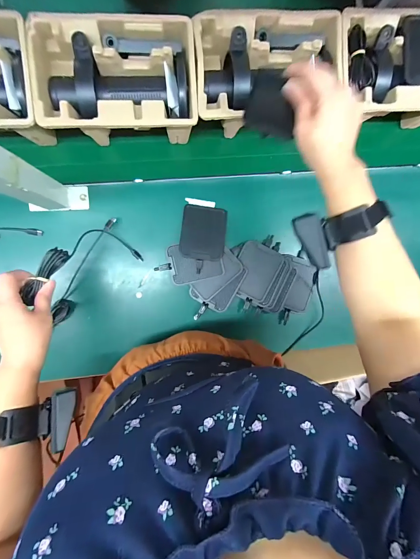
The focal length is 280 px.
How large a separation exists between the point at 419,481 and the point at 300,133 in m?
0.324

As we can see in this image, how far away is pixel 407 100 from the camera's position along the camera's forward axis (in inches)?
17.09

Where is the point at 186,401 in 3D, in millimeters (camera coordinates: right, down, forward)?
(-19, 100, 227)

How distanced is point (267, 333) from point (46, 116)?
0.520m

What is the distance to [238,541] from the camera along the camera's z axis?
0.443 ft

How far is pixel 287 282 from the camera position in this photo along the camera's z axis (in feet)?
1.725

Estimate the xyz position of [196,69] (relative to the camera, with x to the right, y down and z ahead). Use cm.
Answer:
(-1.9, -30.4, 40.2)

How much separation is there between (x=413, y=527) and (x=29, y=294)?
1.424 feet

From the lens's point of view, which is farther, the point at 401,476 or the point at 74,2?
the point at 74,2

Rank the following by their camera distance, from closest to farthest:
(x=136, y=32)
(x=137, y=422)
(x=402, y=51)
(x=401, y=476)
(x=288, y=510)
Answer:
1. (x=288, y=510)
2. (x=401, y=476)
3. (x=137, y=422)
4. (x=136, y=32)
5. (x=402, y=51)

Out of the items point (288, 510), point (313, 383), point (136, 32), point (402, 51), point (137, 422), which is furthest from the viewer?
point (402, 51)

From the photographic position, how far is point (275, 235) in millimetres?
530

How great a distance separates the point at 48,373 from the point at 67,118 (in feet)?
1.361

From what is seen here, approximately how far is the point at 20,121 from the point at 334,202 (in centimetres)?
43.1

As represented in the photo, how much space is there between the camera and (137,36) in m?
0.398

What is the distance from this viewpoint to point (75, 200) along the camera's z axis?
1.601ft

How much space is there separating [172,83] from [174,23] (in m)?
0.074

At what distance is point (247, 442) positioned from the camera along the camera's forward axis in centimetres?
18.5

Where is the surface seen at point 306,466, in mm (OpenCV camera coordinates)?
(59, 115, 169)

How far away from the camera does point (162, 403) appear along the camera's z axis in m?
0.229

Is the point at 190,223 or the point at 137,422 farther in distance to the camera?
the point at 190,223

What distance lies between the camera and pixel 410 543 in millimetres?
137

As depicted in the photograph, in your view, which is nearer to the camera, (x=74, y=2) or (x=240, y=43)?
(x=240, y=43)
